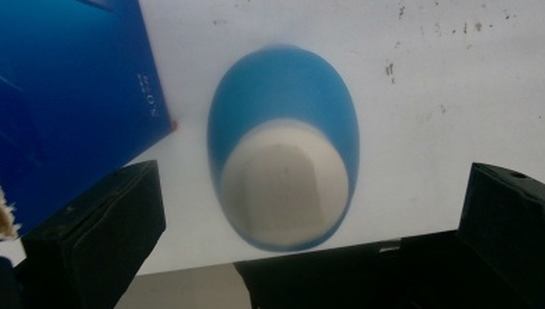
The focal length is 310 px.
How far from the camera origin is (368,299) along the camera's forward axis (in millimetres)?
452

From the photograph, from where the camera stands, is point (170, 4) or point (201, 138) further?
point (201, 138)

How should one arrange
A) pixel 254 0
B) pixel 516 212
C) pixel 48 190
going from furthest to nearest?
pixel 254 0, pixel 48 190, pixel 516 212

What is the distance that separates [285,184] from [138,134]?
0.16 metres

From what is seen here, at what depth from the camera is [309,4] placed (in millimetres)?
234

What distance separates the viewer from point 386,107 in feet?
0.84

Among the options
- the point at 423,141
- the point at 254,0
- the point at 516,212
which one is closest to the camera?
the point at 516,212

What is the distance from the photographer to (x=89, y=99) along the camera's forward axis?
16.0 centimetres

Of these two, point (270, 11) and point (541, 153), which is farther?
point (541, 153)

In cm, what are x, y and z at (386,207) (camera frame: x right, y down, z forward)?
(10.9, 5.0, 28.8)

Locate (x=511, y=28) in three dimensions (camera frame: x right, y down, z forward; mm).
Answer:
(192, -101, 236)

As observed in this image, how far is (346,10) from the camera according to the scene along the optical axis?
234 mm

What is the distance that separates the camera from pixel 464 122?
26.0cm

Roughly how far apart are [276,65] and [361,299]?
1.244ft

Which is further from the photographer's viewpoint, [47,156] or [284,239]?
[47,156]

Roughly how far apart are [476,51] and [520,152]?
104 millimetres

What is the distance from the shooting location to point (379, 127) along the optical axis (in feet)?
0.86

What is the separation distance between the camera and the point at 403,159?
0.892 feet

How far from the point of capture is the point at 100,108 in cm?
16.9

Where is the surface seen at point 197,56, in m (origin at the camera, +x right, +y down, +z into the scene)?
(-0.061, -0.079, 0.248)

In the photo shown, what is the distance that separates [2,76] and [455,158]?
0.31m

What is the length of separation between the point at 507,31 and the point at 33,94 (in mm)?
315

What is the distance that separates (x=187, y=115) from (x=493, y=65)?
260 mm
